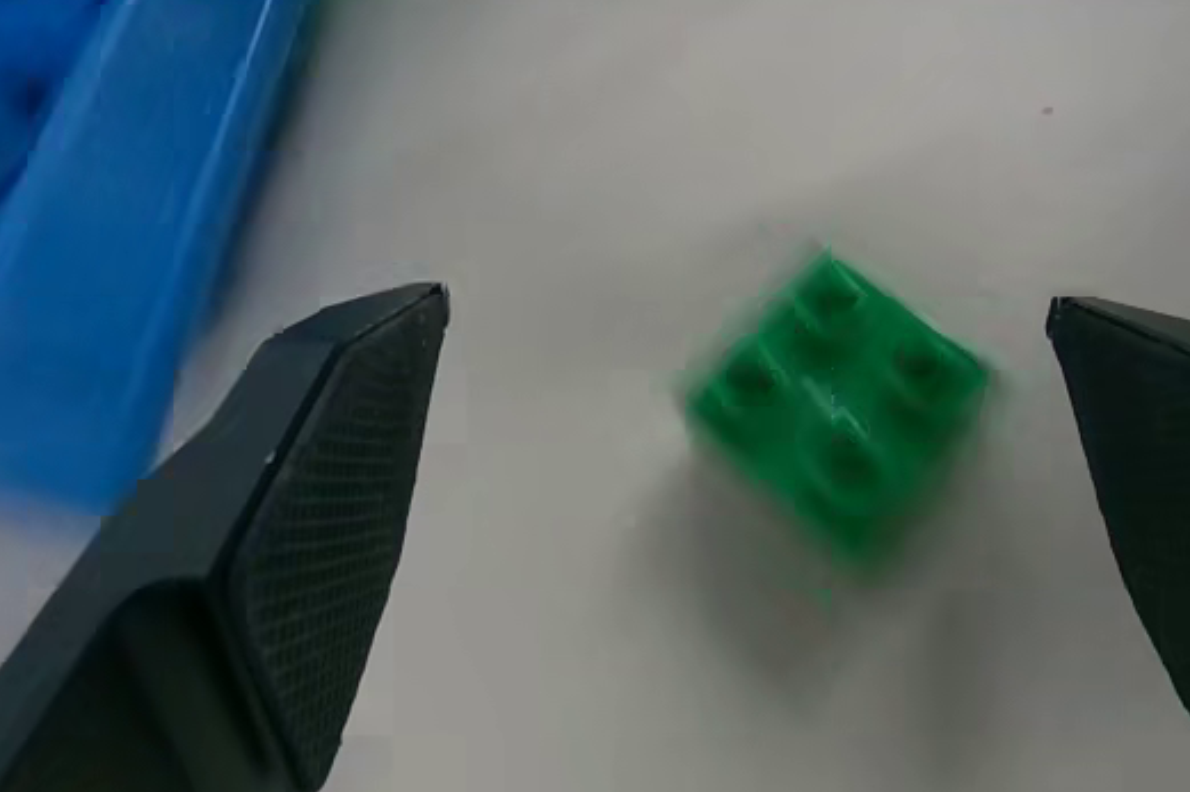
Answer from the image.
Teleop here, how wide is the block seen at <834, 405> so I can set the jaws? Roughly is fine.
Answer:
3 centimetres.
